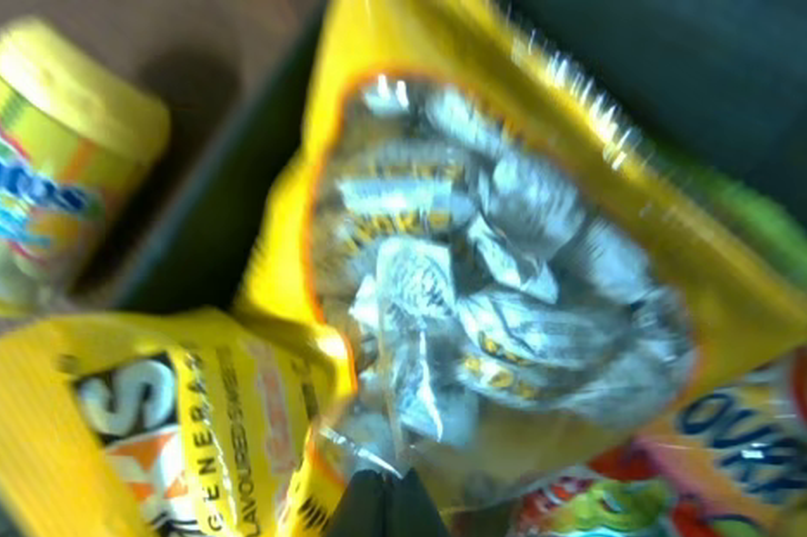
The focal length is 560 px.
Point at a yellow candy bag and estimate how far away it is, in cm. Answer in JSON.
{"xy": [482, 235], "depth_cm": 9.3}
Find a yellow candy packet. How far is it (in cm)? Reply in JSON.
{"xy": [127, 416], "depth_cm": 10.4}
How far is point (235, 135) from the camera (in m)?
0.104
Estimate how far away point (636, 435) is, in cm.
12.0
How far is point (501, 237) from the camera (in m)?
0.092
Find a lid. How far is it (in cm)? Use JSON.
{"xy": [45, 68], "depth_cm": 16.3}
